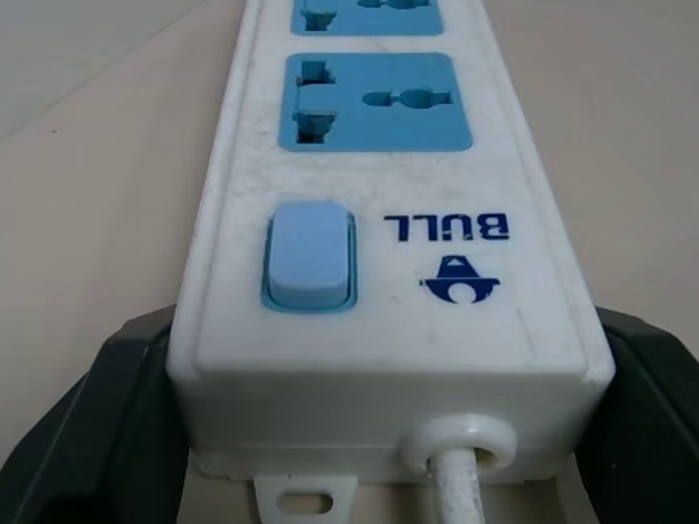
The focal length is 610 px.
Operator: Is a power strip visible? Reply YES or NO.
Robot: YES.
